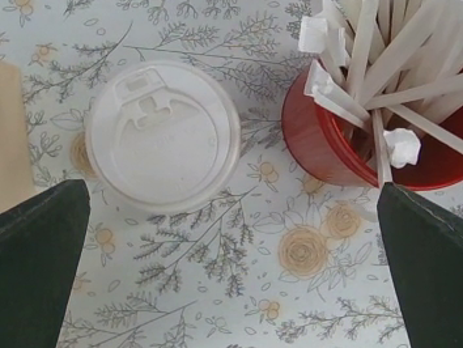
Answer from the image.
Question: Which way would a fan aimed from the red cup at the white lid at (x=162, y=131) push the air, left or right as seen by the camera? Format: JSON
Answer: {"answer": "left"}

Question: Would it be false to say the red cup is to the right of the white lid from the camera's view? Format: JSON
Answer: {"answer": "no"}

